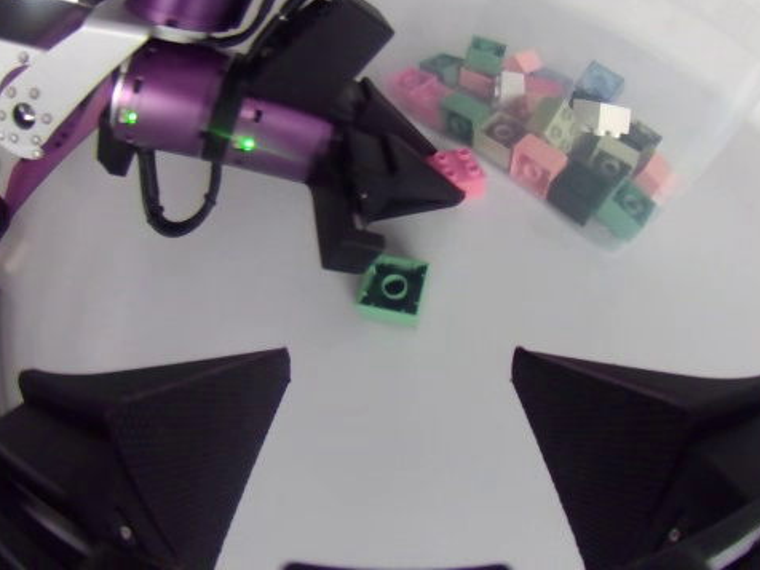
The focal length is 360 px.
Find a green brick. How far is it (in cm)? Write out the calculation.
Pixel: (390, 297)
Opposite edges: (385, 322), (398, 258)
Apparent size = sqrt((398 - 385)^2 + (322 - 258)^2) = 65 px
Real size ≈ 3.6 cm
Depth = focal length * real size / apparent size = 360 * 3.6 / 65 = 19.9 cm
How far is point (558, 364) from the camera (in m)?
0.084
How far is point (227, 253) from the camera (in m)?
0.230
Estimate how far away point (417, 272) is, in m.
0.192
